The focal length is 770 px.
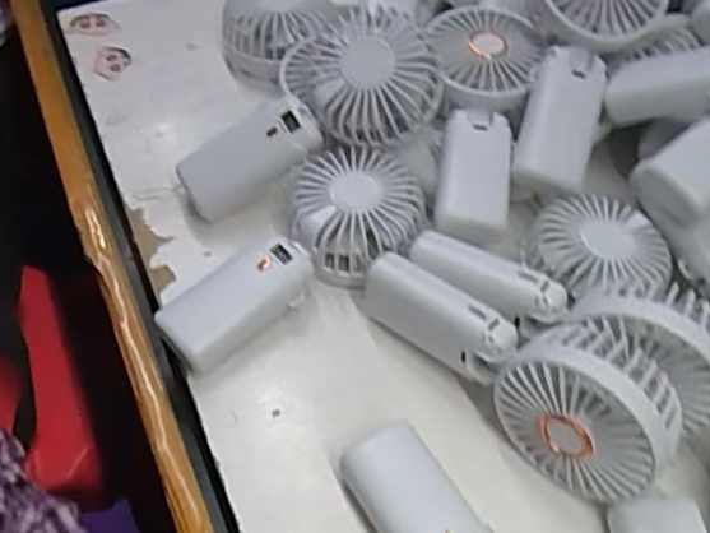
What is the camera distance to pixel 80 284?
3.065ft

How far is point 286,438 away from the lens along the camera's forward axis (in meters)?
0.42

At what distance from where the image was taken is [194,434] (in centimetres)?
42.8

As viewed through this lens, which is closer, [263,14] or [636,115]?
[636,115]

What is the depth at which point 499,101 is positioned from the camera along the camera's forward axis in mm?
511

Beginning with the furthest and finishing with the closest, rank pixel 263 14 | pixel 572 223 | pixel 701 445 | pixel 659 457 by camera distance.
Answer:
pixel 263 14 > pixel 572 223 > pixel 701 445 > pixel 659 457

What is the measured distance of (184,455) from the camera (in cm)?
43.4

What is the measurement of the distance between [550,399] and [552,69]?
22.2 cm

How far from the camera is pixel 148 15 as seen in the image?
2.130 feet

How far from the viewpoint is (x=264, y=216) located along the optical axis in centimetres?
50.5

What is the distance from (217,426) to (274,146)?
0.18 metres

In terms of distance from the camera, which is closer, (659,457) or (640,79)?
(659,457)

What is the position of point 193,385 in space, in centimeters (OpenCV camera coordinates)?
(-9.1, 6.7, 43.1)

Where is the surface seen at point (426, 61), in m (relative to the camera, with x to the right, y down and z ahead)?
(0.045, -0.128, 0.478)

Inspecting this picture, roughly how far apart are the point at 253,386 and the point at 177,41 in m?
0.33

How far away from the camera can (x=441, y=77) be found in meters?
0.49

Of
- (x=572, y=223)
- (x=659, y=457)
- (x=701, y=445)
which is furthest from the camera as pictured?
(x=572, y=223)

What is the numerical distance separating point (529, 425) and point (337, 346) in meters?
0.12

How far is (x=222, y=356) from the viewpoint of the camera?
435 millimetres

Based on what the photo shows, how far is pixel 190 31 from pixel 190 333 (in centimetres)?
30.5

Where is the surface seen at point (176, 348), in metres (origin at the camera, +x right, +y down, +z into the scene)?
(-0.101, 0.047, 0.434)

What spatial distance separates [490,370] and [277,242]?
148 millimetres

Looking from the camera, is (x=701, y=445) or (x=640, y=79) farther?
(x=640, y=79)
